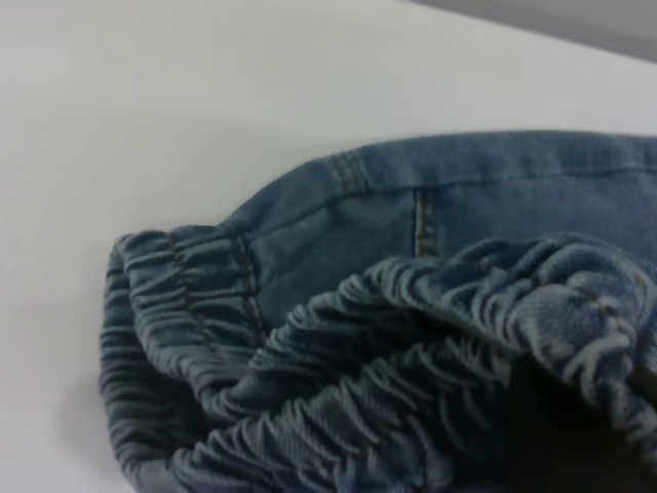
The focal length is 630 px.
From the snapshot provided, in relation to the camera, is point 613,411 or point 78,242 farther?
point 78,242

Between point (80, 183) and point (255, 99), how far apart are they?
0.268 ft

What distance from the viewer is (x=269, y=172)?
0.870ft

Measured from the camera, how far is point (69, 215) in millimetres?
237

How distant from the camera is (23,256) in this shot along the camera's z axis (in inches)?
8.97

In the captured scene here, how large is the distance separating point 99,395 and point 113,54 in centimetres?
14.2

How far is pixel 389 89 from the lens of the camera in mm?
297

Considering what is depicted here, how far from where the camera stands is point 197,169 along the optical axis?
25.6 cm

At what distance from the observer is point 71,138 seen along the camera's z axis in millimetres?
249

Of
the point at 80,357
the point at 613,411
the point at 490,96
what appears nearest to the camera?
the point at 613,411

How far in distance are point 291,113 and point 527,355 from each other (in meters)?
0.183

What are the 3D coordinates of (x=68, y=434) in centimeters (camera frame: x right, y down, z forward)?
(-8.9, 6.0, 21.1)

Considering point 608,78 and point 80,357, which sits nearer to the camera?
point 80,357

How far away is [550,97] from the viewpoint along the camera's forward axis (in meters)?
0.323

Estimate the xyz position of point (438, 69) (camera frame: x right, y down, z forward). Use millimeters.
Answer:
(51, -91, 309)

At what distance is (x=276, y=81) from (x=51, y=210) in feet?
0.362

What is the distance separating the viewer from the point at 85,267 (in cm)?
23.2
